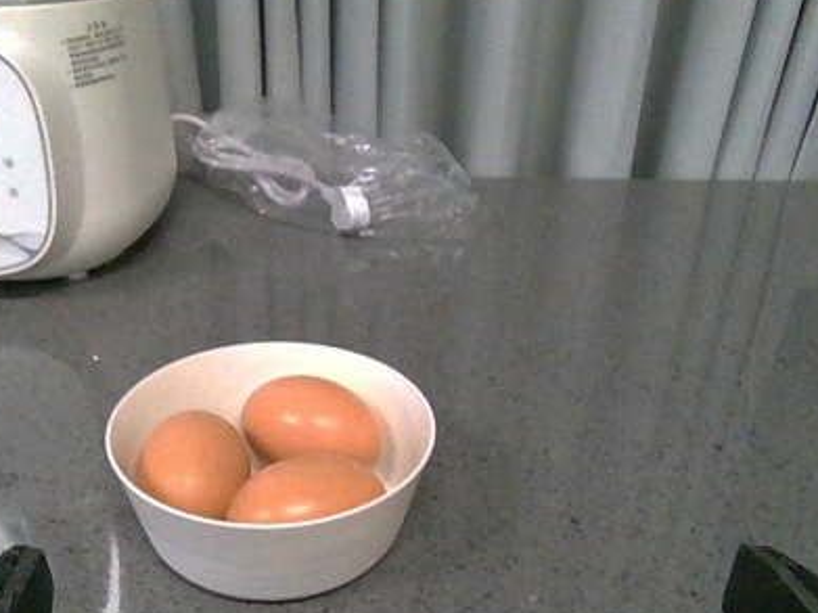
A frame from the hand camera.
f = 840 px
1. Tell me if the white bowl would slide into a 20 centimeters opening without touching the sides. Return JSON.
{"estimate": true}
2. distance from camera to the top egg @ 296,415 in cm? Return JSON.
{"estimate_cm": 32.3}
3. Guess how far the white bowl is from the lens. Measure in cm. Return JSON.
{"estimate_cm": 26.6}
